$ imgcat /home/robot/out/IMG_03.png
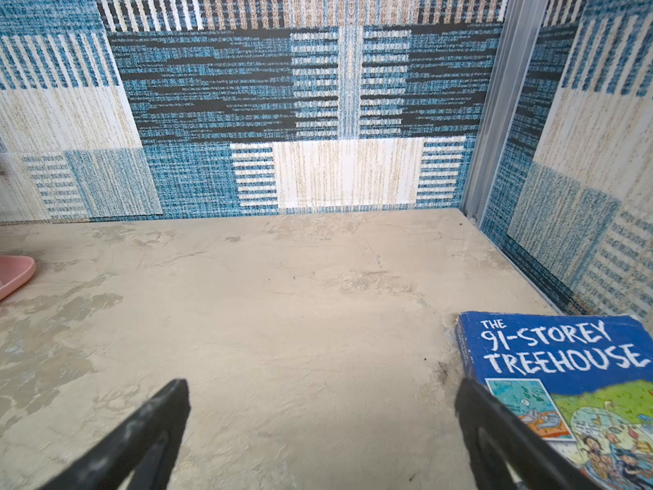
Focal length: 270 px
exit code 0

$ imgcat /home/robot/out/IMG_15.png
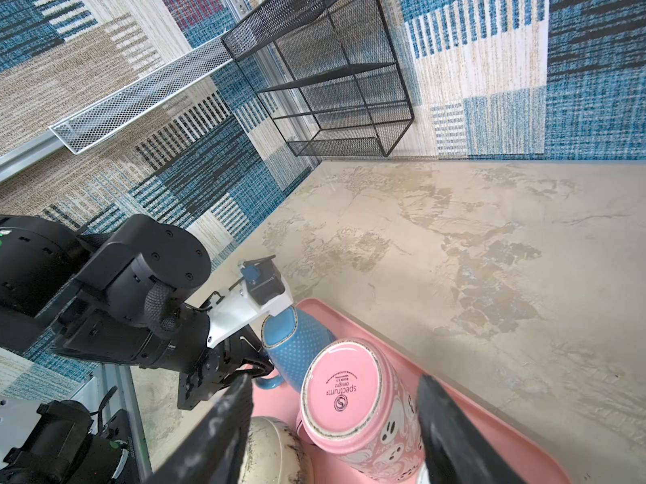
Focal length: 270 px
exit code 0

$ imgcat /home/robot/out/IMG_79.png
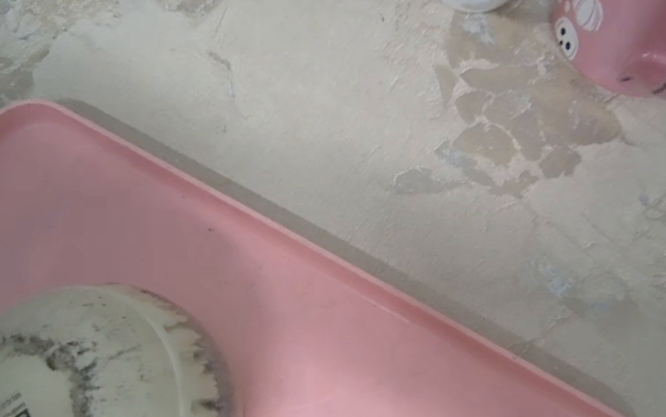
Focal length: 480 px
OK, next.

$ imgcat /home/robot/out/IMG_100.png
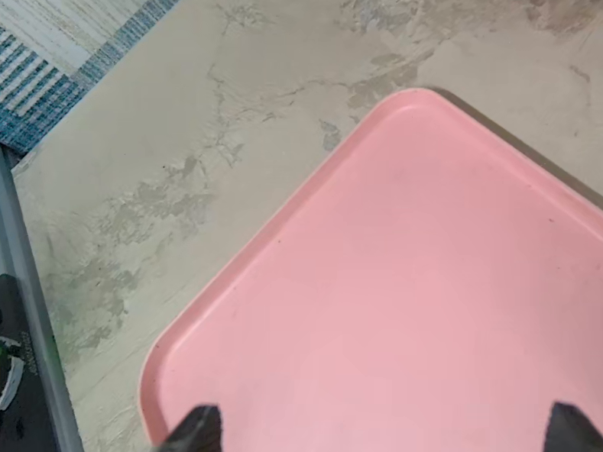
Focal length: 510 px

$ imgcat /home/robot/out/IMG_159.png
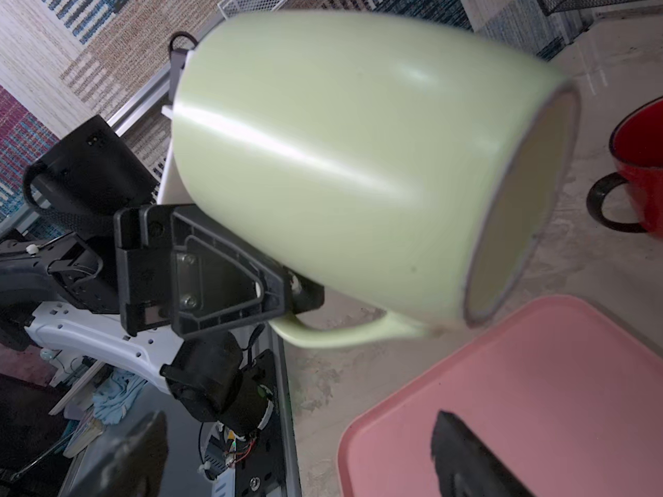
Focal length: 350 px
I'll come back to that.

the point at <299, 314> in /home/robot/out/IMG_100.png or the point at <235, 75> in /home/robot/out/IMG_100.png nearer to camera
point at <299, 314> in /home/robot/out/IMG_100.png
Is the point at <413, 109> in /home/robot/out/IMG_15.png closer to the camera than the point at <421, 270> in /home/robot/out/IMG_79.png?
No
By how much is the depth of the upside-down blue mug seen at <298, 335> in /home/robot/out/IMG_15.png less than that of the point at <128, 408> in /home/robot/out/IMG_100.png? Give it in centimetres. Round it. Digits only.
8
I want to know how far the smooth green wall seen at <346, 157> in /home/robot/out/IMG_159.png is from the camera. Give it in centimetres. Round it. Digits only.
8
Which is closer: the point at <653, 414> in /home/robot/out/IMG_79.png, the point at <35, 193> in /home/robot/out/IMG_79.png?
point at <653, 414> in /home/robot/out/IMG_79.png
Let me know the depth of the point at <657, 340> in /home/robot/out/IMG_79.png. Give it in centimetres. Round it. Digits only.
21
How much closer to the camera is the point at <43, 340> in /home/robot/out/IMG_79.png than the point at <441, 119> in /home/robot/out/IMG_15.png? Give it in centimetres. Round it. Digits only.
40
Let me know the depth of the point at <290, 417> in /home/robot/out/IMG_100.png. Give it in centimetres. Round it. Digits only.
31
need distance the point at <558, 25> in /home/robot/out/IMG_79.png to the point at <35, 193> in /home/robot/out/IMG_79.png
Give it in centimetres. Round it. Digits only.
29
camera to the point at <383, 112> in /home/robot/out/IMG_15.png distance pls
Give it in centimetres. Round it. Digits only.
63
